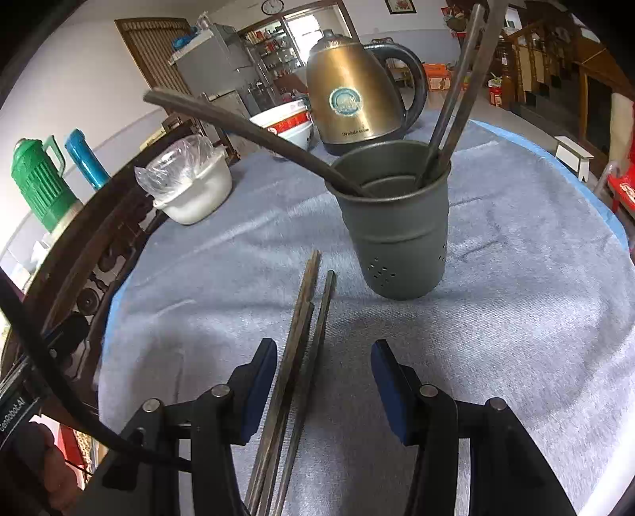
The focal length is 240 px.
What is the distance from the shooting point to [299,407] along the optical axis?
0.535 feet

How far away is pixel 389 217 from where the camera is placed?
12.5cm

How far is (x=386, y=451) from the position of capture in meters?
0.13

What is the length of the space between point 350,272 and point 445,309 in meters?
0.09

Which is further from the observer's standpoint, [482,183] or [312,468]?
[482,183]

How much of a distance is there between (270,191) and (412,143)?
288mm

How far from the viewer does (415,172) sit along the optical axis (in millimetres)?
163

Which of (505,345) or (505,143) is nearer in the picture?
(505,345)

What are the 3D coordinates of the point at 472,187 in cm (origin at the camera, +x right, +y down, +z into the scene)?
(18.3, -11.3, 24.0)

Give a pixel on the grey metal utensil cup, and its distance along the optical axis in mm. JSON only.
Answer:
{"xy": [397, 234], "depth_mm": 135}

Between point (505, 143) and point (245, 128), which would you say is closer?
point (245, 128)

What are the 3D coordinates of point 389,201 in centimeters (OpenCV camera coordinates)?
(3.4, -4.0, 11.6)

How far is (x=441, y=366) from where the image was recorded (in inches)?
5.83

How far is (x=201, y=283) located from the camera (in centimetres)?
30.0

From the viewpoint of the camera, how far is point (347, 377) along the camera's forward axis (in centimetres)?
16.8

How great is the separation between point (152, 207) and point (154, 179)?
0.26 metres

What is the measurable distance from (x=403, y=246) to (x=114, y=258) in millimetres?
604

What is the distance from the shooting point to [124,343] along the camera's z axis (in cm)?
29.0

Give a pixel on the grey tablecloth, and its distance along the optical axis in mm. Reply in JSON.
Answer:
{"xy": [516, 318], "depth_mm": 141}
